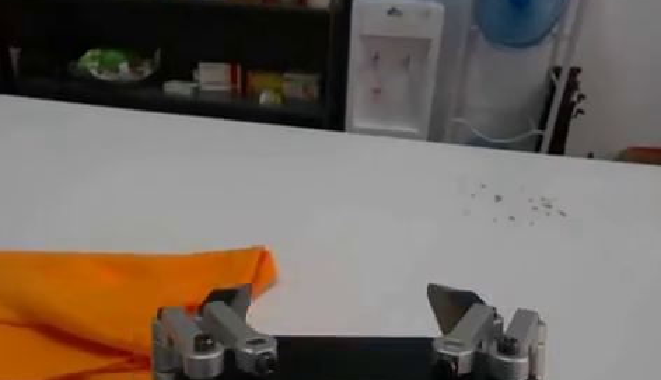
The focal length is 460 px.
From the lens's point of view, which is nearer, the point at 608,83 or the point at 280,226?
the point at 280,226

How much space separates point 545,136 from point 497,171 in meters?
1.144

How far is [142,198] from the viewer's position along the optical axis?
515 millimetres

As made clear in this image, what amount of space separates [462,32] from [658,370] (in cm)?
162.7

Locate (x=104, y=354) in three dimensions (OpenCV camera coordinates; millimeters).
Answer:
(-161, 116, 320)

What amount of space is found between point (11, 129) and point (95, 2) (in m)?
1.612

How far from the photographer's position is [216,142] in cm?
65.9

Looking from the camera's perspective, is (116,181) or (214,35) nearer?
(116,181)

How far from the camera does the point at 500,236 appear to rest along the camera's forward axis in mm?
481

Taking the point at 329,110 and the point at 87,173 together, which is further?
the point at 329,110

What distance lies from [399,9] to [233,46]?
82.6 centimetres

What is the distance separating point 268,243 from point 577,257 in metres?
0.303

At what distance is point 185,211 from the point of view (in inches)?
19.51

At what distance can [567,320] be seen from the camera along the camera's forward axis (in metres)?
0.377

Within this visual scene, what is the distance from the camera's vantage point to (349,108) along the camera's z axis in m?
1.663

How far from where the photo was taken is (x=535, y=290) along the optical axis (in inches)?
16.04

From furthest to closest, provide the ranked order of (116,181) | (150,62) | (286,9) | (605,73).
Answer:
(150,62), (605,73), (286,9), (116,181)

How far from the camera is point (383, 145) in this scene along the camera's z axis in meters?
0.674

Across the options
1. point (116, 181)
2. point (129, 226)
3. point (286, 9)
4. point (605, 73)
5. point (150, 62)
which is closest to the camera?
point (129, 226)

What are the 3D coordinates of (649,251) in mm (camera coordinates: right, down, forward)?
(321, 62, 467)

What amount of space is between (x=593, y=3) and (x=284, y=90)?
48.20 inches

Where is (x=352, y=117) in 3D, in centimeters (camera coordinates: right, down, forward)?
(7.8, -26.8, 168.7)

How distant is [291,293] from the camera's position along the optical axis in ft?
1.276
